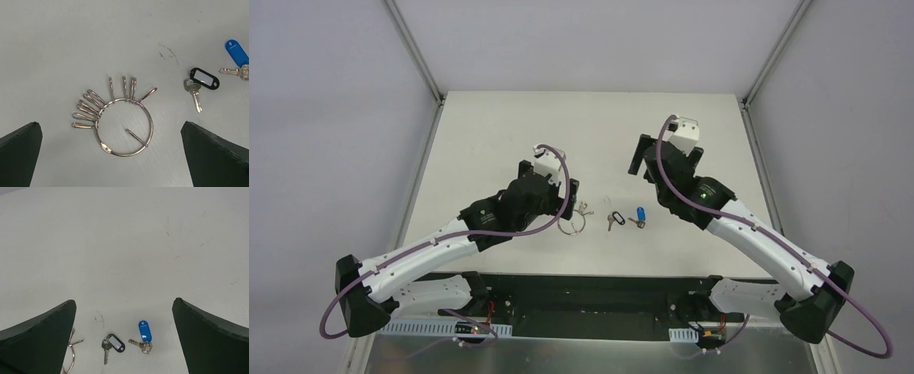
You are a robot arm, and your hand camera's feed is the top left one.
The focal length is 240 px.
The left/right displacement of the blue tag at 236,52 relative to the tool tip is 0.190 m to the right.
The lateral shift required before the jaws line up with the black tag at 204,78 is 0.134 m to the right.
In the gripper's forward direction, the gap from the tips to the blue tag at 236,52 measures 0.210 m.
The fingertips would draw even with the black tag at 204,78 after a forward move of 0.170 m.
